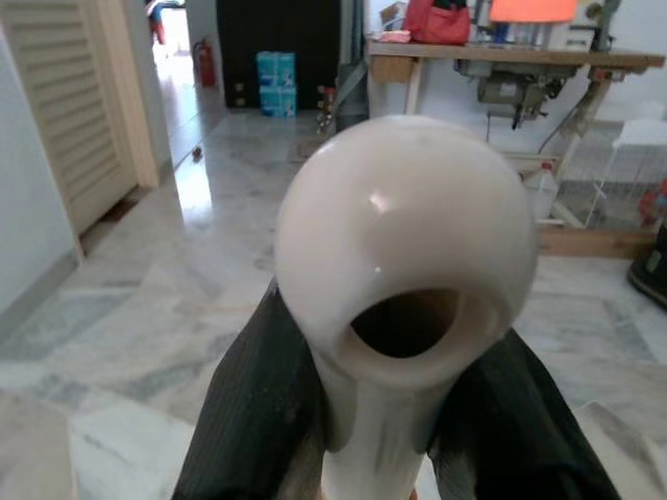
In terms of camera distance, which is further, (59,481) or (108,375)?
(108,375)

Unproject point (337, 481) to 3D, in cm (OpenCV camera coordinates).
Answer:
(0.0, 5.1, 9.4)

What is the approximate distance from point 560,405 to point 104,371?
3.683 feet

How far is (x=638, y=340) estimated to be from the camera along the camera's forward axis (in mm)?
1164

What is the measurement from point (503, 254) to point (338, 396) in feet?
0.106

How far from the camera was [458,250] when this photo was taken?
60 millimetres

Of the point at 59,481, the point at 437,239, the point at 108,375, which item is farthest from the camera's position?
the point at 108,375

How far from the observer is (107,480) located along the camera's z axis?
79.2cm

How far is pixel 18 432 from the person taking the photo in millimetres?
863

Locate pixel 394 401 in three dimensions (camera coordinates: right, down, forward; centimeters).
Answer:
(0.9, 2.3, 6.4)

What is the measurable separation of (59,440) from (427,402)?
1.034 meters

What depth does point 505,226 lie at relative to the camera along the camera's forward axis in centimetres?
6.2

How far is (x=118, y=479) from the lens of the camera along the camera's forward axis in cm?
79.5

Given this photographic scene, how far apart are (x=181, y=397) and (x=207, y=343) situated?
0.172 m

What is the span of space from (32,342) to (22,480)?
0.384m

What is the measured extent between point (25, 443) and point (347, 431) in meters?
1.051

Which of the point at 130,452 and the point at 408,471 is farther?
the point at 130,452

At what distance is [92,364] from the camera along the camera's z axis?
1.015 m

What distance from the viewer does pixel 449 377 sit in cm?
6.3

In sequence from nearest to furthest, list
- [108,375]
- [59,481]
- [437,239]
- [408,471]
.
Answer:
[437,239], [408,471], [59,481], [108,375]

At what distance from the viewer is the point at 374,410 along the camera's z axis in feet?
0.216

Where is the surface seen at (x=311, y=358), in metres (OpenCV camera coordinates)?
(-0.004, 0.016, 0.064)
